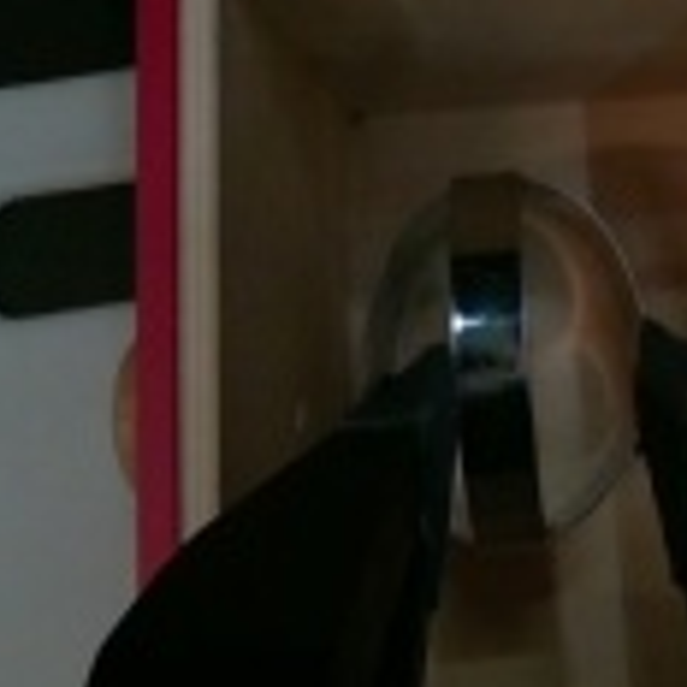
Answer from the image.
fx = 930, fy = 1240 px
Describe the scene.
A dim, blurry close-up looks down into a wooden drawer or box with a red front edge. Black gripper fingers reach in around a round, clear object with a shiny band across its middle. To the left is a pale surface with dark bars.

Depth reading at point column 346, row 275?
0.219 metres.

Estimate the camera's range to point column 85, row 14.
0.244 metres.

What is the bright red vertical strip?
The front edge of the wooden drawer or box

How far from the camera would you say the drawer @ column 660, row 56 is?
0.182 metres.

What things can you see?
Black gripper fingers, a round see-through object with a shiny band, a wooden drawer or box with a red front, and a pale surface with dark bars.

